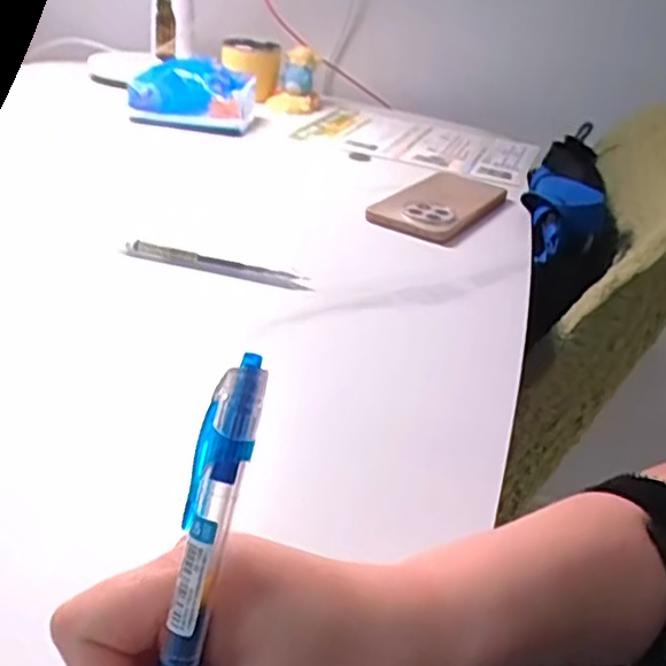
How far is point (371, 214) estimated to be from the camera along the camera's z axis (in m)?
0.60

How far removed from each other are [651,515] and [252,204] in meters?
0.63

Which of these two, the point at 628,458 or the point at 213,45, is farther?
the point at 628,458

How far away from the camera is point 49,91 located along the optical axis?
1333 millimetres

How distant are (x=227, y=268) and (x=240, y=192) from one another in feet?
1.14

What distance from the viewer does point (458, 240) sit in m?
0.60

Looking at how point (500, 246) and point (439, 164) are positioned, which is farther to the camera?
point (439, 164)

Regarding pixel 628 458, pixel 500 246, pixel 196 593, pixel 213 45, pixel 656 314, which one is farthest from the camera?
pixel 628 458

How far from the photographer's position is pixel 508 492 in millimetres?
662

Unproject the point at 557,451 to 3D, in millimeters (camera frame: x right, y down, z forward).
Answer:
(206, 109, 655)

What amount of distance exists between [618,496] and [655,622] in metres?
0.05

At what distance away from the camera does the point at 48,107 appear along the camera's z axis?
129.8cm

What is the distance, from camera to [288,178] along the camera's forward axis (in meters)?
0.80

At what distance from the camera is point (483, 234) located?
0.63 meters

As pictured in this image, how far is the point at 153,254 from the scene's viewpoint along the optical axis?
0.50m

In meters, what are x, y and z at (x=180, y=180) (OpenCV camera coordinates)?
(-0.178, -0.178, 0.835)

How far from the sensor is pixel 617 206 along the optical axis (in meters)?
0.73

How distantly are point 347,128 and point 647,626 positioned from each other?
0.70 meters

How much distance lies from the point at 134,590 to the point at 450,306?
35.8 cm

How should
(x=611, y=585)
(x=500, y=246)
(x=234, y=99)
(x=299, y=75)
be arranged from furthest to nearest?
(x=299, y=75) > (x=234, y=99) > (x=500, y=246) > (x=611, y=585)

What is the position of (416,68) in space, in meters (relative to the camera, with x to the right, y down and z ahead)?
(0.110, -0.350, 0.945)

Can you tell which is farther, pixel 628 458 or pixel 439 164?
pixel 628 458

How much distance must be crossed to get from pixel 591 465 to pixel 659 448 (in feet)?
0.34
